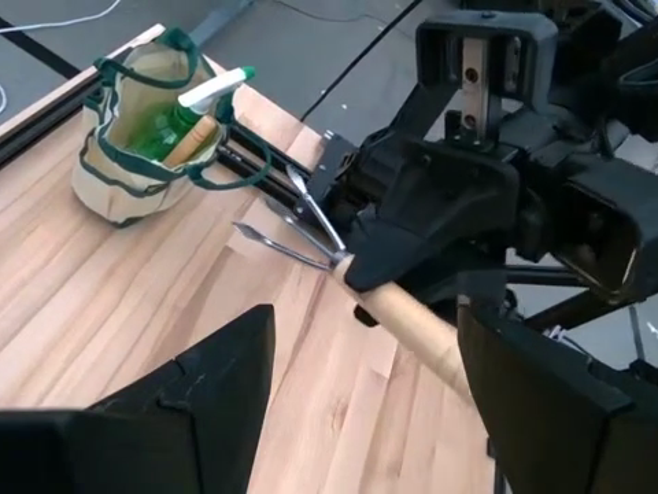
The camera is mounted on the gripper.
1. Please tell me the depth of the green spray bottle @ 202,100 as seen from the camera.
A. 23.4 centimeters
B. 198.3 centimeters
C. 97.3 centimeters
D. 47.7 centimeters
D
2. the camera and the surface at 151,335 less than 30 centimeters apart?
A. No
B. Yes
A
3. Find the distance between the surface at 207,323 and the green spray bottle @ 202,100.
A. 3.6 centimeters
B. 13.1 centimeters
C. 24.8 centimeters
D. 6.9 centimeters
C
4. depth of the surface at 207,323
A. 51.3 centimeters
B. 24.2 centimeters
A
